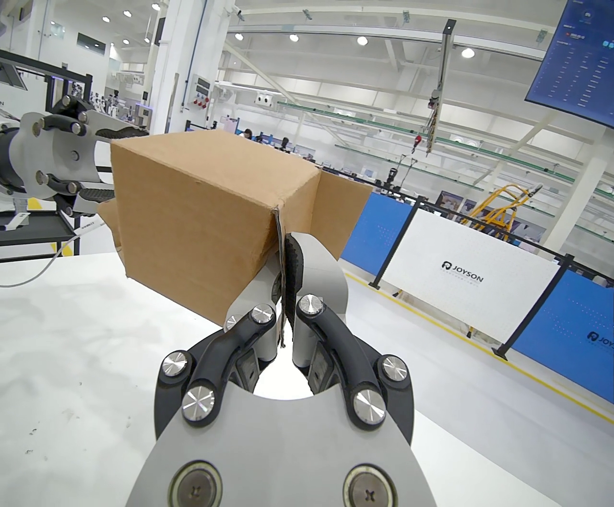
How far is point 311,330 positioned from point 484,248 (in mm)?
2818

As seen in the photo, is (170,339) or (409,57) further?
(409,57)

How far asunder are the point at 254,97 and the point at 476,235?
5.533 meters

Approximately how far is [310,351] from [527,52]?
14.271 feet

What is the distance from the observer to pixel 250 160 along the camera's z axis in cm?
13.1

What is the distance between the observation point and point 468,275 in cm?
229.6

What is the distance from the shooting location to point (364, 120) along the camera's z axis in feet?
16.947

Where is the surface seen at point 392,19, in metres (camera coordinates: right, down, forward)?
(1.500, -3.406, 3.342)

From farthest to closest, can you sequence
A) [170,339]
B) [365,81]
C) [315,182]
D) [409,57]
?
[365,81] > [409,57] > [170,339] > [315,182]

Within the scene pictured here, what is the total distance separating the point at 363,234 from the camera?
2.751m

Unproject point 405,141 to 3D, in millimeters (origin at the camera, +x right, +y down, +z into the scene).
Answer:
(2370, -2204, 4919)

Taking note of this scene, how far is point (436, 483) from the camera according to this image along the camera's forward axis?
0.300m

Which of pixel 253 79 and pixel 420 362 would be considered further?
pixel 253 79

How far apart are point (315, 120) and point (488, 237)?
4.588m

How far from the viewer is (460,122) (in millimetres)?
4550

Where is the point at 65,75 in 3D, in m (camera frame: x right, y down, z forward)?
(-1.026, -0.769, 1.001)

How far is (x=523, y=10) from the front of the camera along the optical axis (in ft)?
7.418

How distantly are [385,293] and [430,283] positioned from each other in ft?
1.587

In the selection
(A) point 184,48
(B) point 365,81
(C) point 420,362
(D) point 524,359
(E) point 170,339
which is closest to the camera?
(E) point 170,339

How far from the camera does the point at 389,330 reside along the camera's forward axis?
1.938m

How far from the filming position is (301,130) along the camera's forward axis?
18.452 ft

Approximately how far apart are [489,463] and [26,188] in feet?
2.320

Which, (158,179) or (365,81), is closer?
(158,179)
